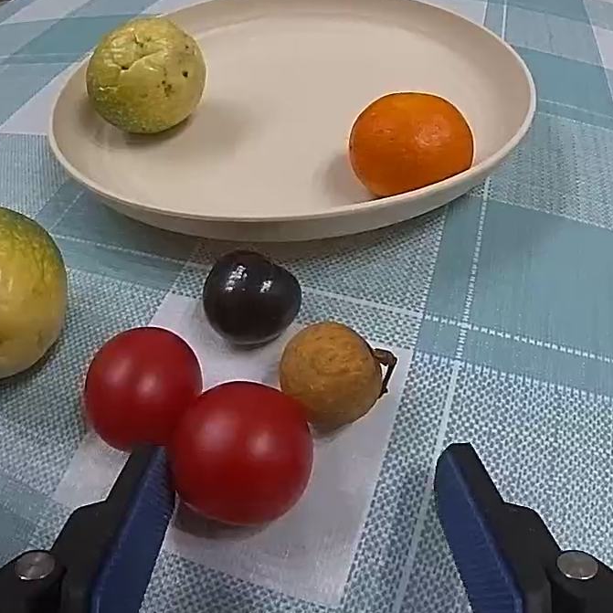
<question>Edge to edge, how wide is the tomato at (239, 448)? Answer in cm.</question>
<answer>Looks like 2.9 cm.</answer>
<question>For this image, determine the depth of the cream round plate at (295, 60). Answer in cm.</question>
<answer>About 25.2 cm from the camera.</answer>
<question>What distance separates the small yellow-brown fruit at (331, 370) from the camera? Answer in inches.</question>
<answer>Around 4.8 in.</answer>
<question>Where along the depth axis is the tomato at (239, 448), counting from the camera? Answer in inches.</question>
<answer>Depth: 4.2 in.</answer>
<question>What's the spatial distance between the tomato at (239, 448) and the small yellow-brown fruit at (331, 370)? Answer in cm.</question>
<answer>About 2.8 cm, straight-line.</answer>
